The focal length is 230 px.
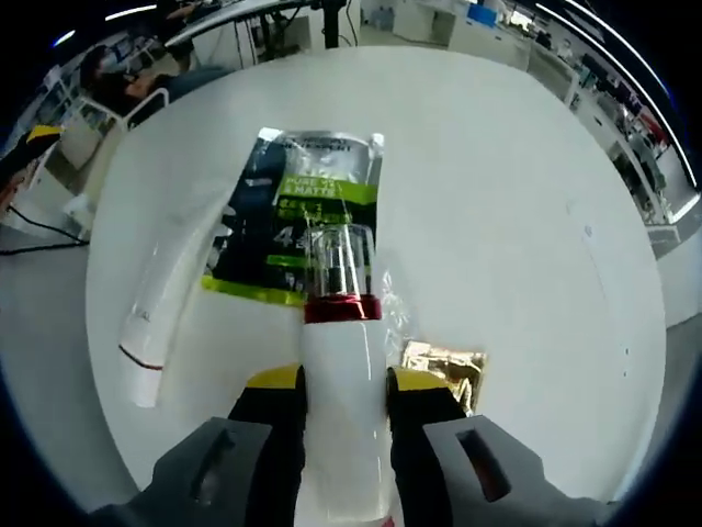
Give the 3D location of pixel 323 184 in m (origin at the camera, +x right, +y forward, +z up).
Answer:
(-0.018, 0.169, 0.060)

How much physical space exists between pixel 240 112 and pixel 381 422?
0.32 metres

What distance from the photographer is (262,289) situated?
14.3 centimetres

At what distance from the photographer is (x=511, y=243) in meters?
0.16

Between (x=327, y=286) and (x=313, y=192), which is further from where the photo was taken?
(x=313, y=192)

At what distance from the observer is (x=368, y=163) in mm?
177

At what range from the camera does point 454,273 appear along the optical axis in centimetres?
15.1

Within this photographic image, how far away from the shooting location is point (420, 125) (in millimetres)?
206

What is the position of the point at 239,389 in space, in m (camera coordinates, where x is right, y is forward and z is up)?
(-0.069, 0.123, -0.080)

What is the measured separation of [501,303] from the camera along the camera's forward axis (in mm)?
144

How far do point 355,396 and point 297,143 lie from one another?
20.0 cm

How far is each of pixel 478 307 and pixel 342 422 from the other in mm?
118

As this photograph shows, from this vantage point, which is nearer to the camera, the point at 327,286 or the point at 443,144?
the point at 327,286

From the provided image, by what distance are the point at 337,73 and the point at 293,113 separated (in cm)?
12.6

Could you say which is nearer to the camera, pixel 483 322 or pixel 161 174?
pixel 483 322

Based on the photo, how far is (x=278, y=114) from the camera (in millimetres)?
210

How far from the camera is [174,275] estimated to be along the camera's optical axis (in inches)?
5.65
